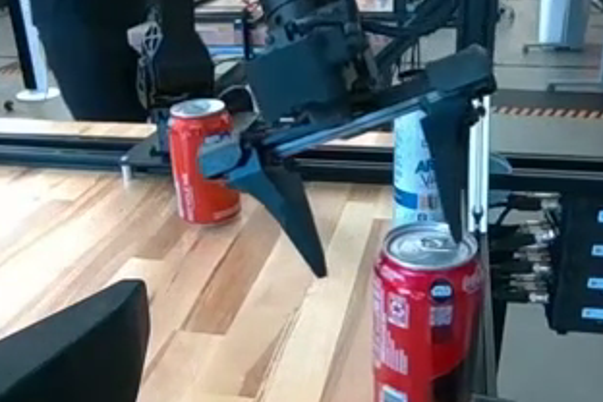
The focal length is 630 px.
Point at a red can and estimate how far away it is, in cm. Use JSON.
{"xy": [428, 271], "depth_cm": 34.6}
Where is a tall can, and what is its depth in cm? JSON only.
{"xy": [418, 207], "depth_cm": 61.0}
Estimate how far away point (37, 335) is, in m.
0.08
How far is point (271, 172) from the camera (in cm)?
37.8
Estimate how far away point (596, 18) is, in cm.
478.5
